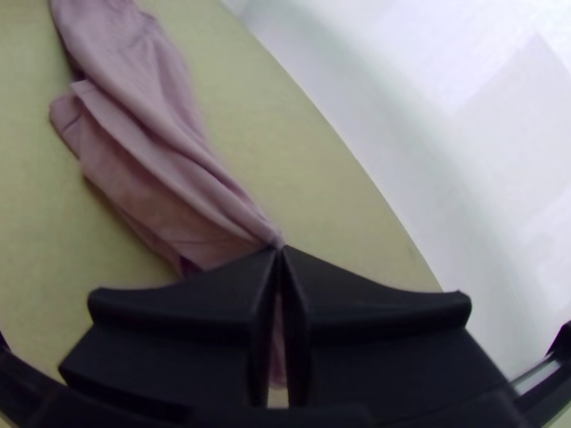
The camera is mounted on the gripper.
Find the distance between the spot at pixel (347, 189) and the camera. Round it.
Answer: 0.41 m
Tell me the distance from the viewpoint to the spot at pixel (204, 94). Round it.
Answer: 0.31 m
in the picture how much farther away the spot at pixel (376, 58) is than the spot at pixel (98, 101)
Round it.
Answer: 0.34 m
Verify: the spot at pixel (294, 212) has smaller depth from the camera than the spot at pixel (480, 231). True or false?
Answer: true
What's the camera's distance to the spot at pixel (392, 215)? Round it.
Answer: 0.47 m
